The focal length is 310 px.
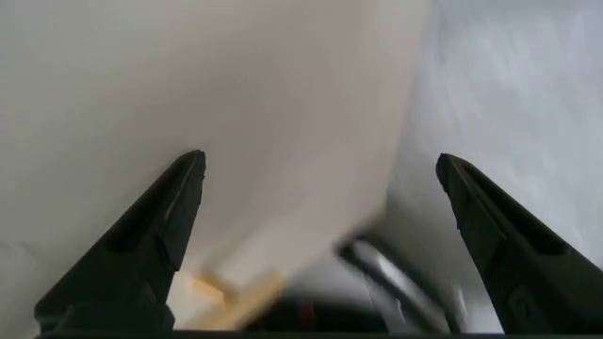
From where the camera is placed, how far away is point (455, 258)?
644mm

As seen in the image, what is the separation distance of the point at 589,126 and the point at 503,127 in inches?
5.03

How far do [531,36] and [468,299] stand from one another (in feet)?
1.747

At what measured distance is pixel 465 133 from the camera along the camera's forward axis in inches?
24.76

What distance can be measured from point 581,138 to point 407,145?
29.8 centimetres

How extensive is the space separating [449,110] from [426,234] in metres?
0.269

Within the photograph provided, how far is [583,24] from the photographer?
21.40 inches

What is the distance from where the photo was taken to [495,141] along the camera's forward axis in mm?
607

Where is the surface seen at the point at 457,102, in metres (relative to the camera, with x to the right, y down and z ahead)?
(0.324, -0.136, 0.635)

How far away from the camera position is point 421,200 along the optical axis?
2.198ft

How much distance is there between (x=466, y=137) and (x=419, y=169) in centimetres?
11.3

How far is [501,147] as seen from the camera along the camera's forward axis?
0.602 meters

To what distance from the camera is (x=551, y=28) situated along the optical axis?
563 mm

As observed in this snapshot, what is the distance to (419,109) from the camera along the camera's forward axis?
668 mm

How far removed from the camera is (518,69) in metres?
0.587

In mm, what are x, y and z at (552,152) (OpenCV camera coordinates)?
(466, -30, 567)

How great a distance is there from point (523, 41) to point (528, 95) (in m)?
0.102

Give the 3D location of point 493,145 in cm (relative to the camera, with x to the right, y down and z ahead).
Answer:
(38.2, -4.5, 60.8)
